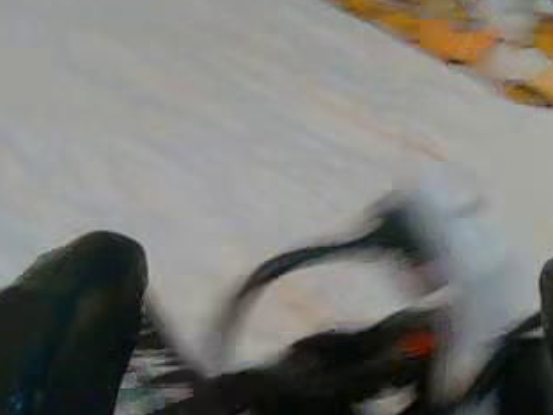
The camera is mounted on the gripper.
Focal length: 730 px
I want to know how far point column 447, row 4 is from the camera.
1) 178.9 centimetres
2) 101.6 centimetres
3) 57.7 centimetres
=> 2
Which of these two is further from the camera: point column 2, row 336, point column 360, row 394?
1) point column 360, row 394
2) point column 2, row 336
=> 1
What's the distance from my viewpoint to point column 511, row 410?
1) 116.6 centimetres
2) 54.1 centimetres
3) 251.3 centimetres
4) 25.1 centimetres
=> 4
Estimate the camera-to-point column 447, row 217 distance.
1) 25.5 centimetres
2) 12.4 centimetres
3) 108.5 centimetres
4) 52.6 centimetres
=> 1
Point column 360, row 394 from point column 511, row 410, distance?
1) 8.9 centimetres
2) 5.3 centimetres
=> 2
